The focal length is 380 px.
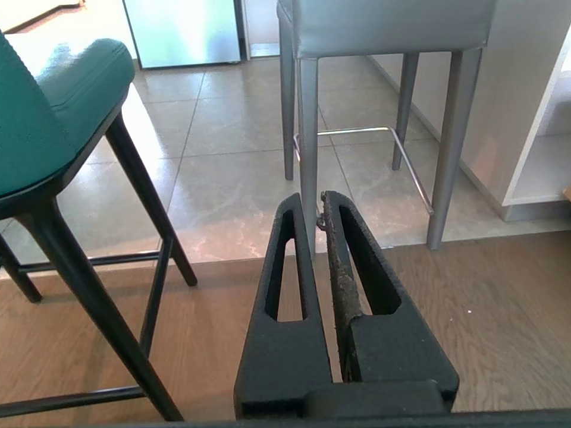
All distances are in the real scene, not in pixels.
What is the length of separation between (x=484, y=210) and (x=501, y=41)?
0.494 meters

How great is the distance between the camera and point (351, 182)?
1366 millimetres

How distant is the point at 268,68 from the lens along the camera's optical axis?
2369mm

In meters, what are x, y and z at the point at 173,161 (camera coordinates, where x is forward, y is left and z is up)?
(1.540, 0.447, 0.211)

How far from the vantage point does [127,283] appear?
1.034m

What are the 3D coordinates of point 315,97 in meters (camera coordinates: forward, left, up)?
(0.811, -0.063, 0.246)

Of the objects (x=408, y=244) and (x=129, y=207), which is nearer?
(x=408, y=244)

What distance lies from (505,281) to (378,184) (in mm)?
521

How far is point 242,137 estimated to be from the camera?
1.673 m

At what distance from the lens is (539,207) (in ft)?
3.727

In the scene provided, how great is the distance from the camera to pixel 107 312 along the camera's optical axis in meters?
0.549

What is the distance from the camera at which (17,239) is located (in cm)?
119.3

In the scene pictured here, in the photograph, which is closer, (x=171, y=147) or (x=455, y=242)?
(x=455, y=242)

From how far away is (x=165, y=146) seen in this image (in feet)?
5.401

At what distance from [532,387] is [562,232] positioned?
562 mm

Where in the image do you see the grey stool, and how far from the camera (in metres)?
(383,24), 0.716 metres

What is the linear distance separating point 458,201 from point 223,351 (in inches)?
34.60

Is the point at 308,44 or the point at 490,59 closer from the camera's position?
the point at 308,44
